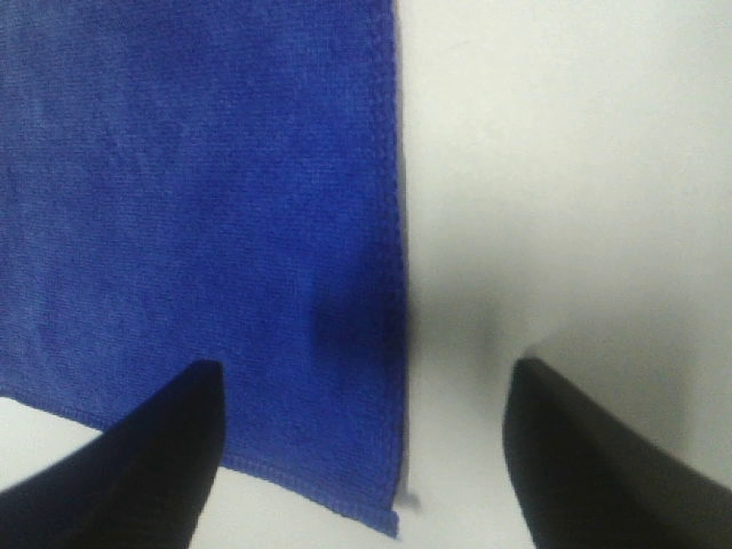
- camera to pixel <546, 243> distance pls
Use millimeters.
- 111 millimeters
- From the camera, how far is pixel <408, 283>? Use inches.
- 5.0 inches
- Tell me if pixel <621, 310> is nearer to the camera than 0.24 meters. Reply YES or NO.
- YES
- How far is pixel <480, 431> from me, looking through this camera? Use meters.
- 0.129 meters
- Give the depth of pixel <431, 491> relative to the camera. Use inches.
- 5.5 inches
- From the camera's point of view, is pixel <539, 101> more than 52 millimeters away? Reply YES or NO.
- YES
